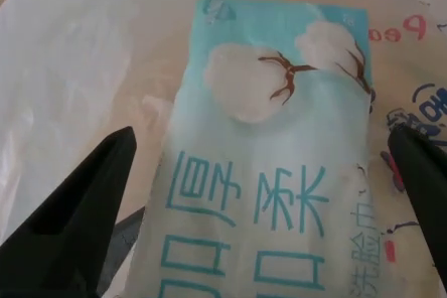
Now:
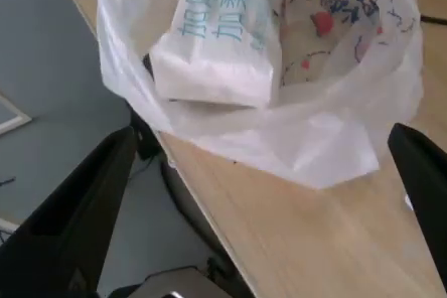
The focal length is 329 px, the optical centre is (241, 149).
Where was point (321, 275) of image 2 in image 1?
out of view
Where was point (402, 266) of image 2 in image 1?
out of view
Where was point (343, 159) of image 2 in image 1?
out of view
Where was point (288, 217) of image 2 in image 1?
out of view
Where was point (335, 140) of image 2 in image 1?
out of view
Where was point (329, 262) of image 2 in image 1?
out of view
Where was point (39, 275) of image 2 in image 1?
on the gripper
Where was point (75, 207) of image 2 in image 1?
on the gripper
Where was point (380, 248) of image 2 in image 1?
out of view
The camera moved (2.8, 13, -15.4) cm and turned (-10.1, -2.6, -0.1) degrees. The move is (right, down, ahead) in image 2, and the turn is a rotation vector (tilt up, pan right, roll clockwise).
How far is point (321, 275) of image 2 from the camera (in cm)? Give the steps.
Match in image 1: out of view, so can't triangulate
Depth by eye ≈ 28.1 cm
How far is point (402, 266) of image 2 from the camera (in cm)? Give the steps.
Match in image 1: out of view, so can't triangulate
Depth by eye ≈ 28.0 cm
